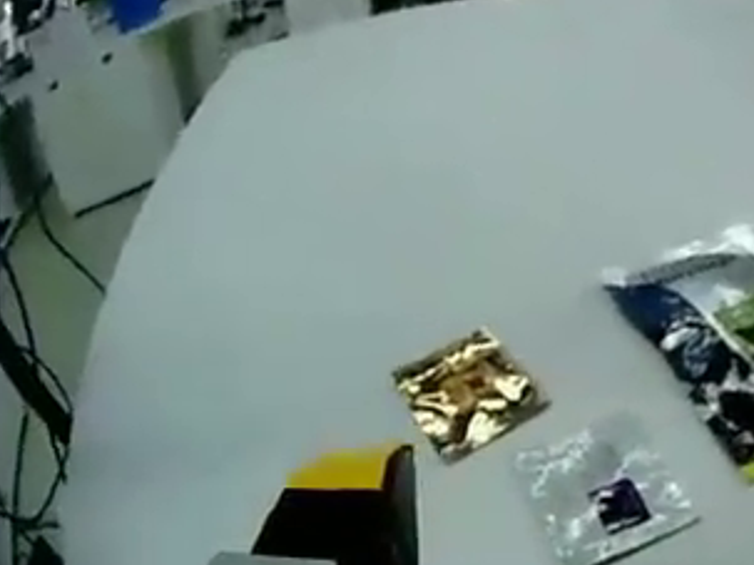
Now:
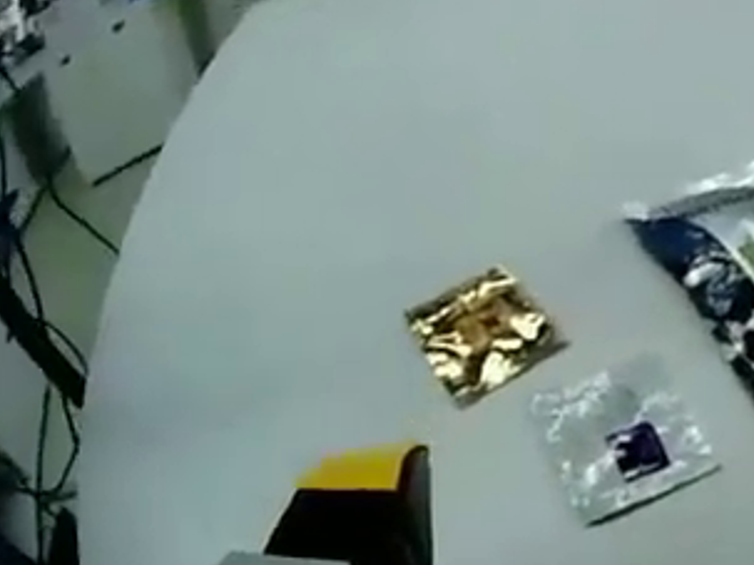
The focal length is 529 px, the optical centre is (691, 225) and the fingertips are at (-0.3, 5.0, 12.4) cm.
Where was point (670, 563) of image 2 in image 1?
out of view
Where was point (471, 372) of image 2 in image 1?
[457, 430]
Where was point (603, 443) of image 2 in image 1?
[586, 498]
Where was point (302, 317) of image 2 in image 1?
[289, 368]
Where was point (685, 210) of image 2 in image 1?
[661, 276]
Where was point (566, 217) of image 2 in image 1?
[546, 281]
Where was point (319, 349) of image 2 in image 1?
[307, 401]
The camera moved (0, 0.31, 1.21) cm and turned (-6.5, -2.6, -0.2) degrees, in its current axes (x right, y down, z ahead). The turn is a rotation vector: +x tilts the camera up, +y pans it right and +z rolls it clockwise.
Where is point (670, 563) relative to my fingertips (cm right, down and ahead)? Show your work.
Same point in image 1: out of view, so can't triangulate
Estimated depth ≈ 16.9 cm
Right of the camera ≈ -0.8 cm
Down from the camera ≈ 12.7 cm
From the fingertips = (right, down, depth) - fingertips = (-0.8, 12.7, 16.9) - (-0.3, 5.0, 12.4) = (-0.5, 7.7, 4.5) cm
Would closing now pinch that exact spot? no
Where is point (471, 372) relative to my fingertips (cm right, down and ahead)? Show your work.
Same point in image 1: (457, 430)
Lens distortion: too large to triangulate
Estimated depth ≈ 22.3 cm
Right of the camera ≈ -10.2 cm
Down from the camera ≈ 6.8 cm
From the fingertips = (right, down, depth) - fingertips = (-10.2, 6.8, 22.3) - (-0.3, 5.0, 12.4) = (-9.9, 1.8, 9.9) cm
Would closing now pinch that exact spot? no
